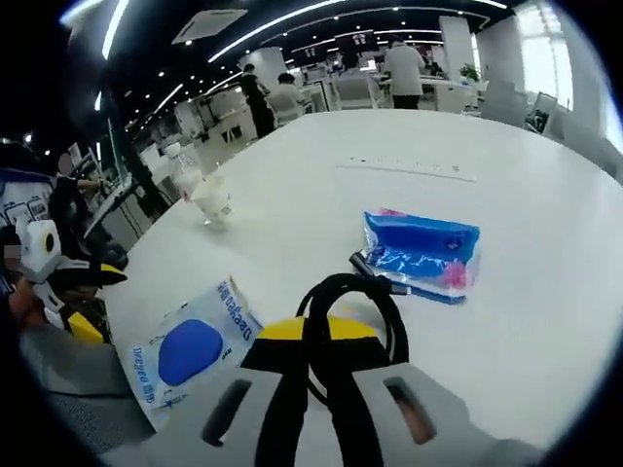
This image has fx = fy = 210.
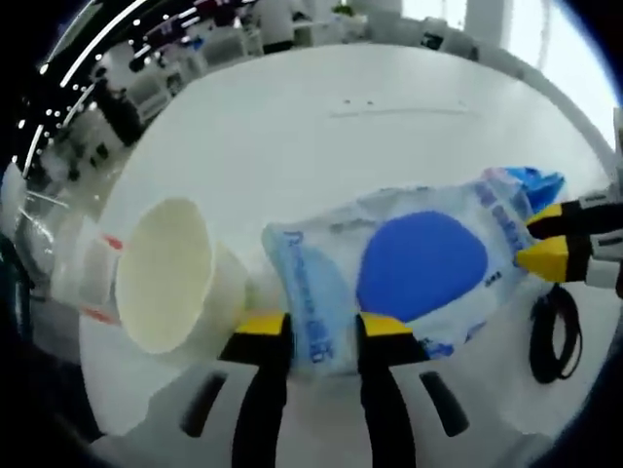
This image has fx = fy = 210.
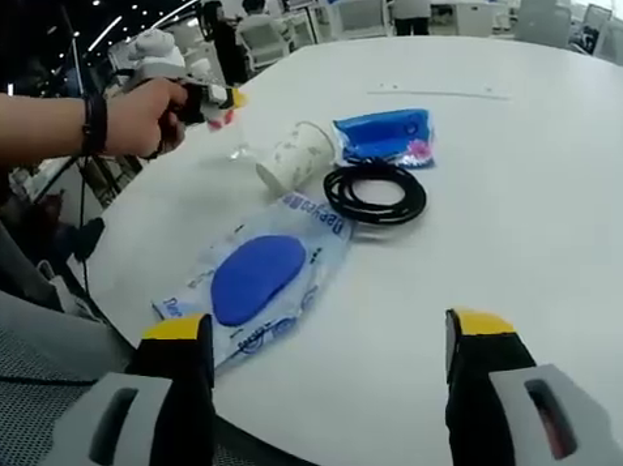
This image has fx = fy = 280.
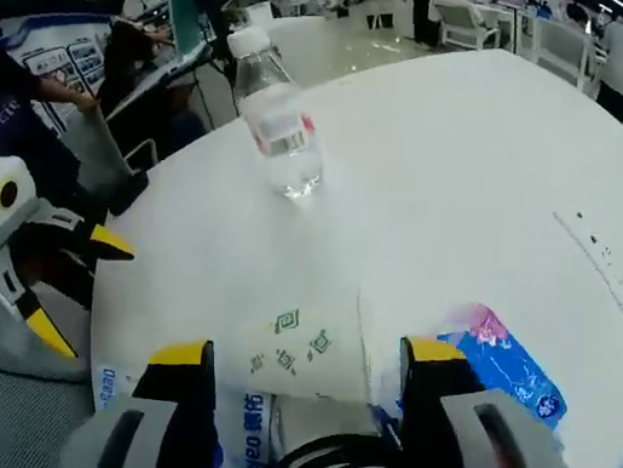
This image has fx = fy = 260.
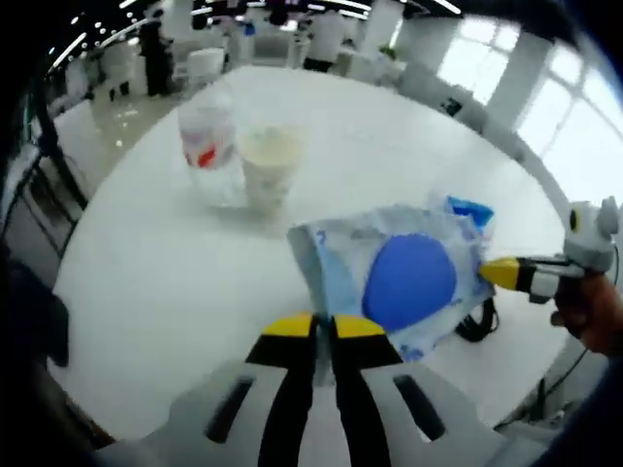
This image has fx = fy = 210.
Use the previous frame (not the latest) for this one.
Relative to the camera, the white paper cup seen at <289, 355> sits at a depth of 0.177 m.
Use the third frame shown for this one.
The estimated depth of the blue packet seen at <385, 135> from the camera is 0.336 m.
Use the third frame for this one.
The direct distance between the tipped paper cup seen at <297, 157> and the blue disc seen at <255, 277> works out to 0.145 m.
